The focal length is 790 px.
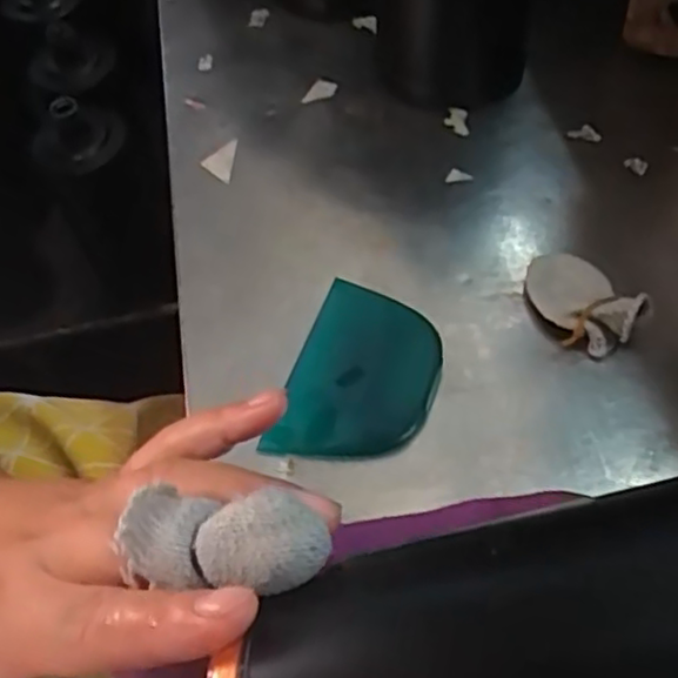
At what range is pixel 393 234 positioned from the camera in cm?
37.2

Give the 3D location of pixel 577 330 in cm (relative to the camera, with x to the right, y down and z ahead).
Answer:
(9.8, -0.3, 32.0)

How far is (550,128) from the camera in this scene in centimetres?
39.5

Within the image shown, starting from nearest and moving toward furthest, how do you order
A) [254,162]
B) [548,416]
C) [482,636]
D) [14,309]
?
1. [482,636]
2. [548,416]
3. [254,162]
4. [14,309]

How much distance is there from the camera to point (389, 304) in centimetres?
33.7

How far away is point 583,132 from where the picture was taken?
0.393 meters

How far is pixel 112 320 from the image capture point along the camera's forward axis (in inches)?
29.51

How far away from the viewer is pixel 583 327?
0.318 m

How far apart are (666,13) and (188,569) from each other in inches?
14.22

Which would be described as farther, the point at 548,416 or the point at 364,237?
the point at 364,237

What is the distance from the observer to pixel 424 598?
0.177 m

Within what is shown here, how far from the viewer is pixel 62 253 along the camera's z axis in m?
0.746

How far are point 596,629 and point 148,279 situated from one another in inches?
25.53

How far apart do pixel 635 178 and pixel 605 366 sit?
10.8cm

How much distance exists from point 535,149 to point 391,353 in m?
0.141

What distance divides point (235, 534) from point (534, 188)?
255 millimetres

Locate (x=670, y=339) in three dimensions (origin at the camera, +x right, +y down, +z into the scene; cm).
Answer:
(14.9, 0.1, 35.1)

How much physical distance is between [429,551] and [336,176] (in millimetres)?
250

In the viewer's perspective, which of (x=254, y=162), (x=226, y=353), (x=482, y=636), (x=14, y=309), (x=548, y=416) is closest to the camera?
(x=482, y=636)

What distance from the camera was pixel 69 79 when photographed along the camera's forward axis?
68.6cm

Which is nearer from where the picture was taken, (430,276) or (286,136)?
(430,276)

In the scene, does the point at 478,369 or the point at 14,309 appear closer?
the point at 478,369

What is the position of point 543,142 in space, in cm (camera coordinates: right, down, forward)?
(10.1, -9.6, 39.2)
